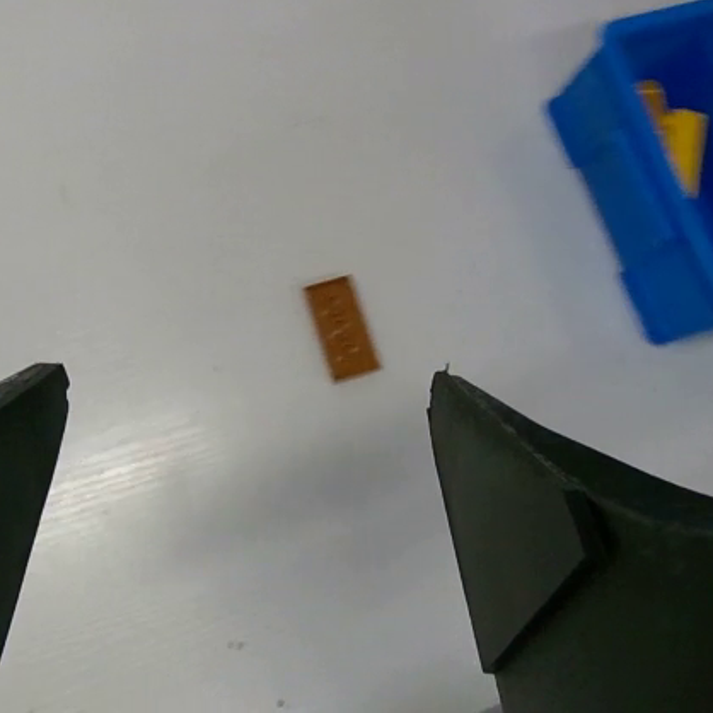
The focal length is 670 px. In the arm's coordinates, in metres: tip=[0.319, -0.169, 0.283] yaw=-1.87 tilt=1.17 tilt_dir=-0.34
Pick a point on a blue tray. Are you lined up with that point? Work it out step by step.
Blue tray: at (712, 260)
Spot straight below the gripper: (220, 461)
Gap right in the picture: about 0.270 m
Gap up in the picture: about 0.106 m
Picture right, in the arm's axes = (cos(yaw), sin(yaw)) = (cos(-1.87), sin(-1.87)) = (-0.295, -0.956)
Picture up, in the arm's axes = (-sin(yaw), cos(yaw)) = (0.956, -0.295)
Move = gap right * picture right + gap up * picture up = 0.270 * (-0.295, -0.956) + 0.106 * (0.956, -0.295) = (0.022, -0.289) m
Target = tip + move = (0.319, -0.169) + (0.022, -0.289) = (0.341, -0.458) m
Distance to move = sqrt(0.022^2 + (-0.289)^2) = 0.290 m
Lined up (within 0.02 m)? 0.290 >= 0.02, so no
